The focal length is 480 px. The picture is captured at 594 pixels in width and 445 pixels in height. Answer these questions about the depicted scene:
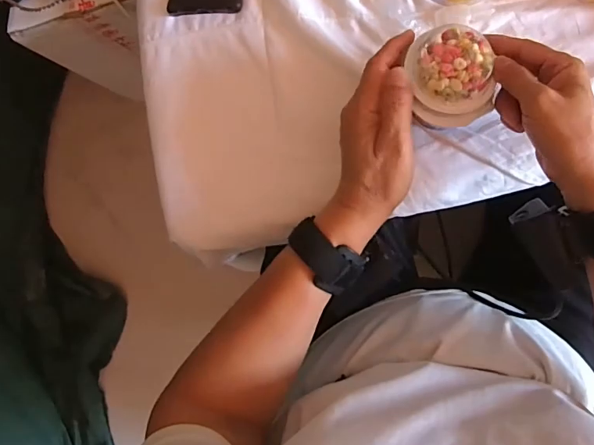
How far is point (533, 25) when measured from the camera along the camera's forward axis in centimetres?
36.5

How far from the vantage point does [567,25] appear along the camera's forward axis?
0.358 m

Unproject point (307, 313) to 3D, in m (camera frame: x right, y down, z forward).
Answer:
(0.006, 0.066, 0.347)

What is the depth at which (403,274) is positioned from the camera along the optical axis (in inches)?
19.26

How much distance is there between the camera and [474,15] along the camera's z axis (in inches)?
14.44

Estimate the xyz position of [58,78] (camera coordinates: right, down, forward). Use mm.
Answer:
(-594, -314, 1024)

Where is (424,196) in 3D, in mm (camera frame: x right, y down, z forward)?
(106, -21, 388)

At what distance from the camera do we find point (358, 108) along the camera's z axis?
0.323 metres

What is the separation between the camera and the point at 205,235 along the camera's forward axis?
41.5 centimetres

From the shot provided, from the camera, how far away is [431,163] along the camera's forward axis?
0.377 m

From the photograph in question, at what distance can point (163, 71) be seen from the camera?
421 millimetres

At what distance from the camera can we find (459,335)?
0.376 metres
